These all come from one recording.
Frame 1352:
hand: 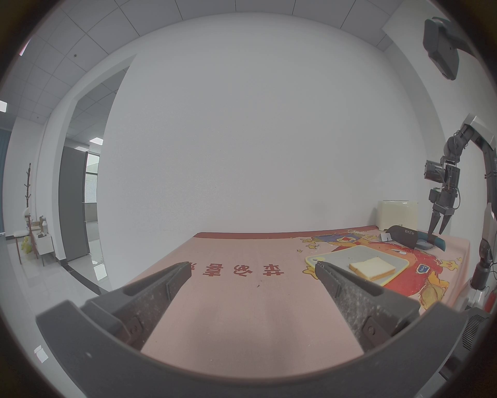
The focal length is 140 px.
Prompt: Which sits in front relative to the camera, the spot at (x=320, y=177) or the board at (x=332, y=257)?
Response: board at (x=332, y=257)

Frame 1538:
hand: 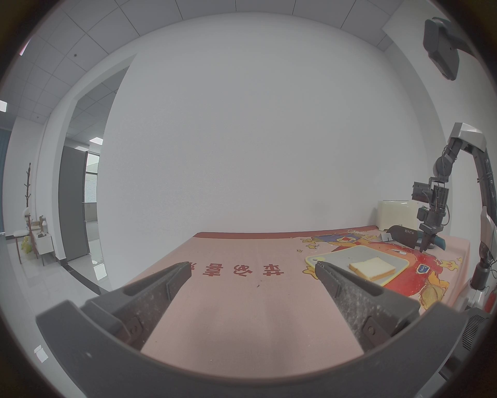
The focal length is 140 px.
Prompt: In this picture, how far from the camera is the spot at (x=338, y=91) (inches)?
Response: 25.6

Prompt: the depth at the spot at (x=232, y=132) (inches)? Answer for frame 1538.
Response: 25.8

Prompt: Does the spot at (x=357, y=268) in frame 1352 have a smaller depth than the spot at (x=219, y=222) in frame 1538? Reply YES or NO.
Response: YES

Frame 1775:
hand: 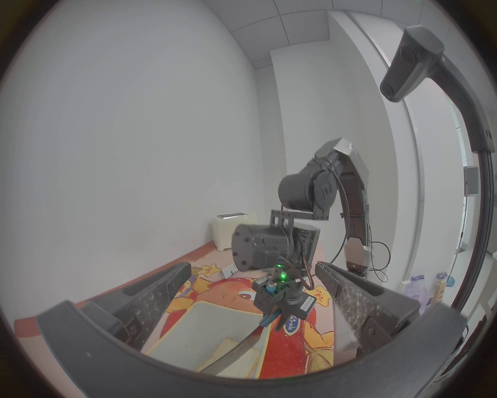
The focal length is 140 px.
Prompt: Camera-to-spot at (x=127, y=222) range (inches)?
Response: 13.9

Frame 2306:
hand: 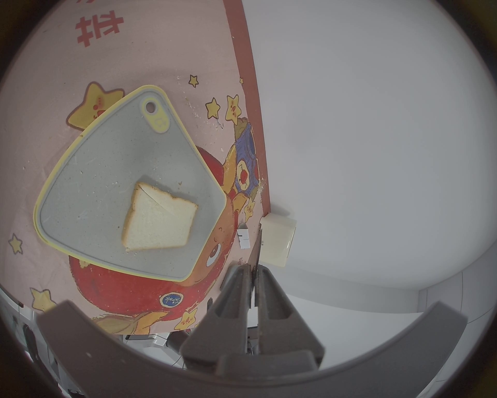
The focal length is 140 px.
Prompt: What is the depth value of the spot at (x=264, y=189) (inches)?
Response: 21.9

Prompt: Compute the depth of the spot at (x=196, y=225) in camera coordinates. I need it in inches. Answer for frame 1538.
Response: 25.5

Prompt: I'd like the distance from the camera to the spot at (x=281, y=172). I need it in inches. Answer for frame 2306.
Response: 20.2

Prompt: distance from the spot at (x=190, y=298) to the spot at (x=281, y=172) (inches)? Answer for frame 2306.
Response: 19.6

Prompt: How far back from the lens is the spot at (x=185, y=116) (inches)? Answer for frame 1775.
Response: 22.9

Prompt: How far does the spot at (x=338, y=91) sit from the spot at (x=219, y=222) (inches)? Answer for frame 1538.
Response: 43.9

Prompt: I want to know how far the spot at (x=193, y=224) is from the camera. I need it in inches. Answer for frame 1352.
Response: 25.5

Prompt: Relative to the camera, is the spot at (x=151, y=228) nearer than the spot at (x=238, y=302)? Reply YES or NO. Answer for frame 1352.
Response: NO

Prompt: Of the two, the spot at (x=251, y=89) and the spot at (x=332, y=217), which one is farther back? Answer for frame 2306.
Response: spot at (x=332, y=217)

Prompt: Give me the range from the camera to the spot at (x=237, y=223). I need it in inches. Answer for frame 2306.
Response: 15.5

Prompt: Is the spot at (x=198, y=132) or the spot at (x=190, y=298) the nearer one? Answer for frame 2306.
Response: spot at (x=198, y=132)

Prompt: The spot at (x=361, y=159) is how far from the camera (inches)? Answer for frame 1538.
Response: 25.7

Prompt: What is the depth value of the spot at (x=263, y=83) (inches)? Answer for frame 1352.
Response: 25.3

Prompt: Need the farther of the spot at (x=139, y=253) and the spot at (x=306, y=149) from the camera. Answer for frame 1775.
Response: spot at (x=306, y=149)

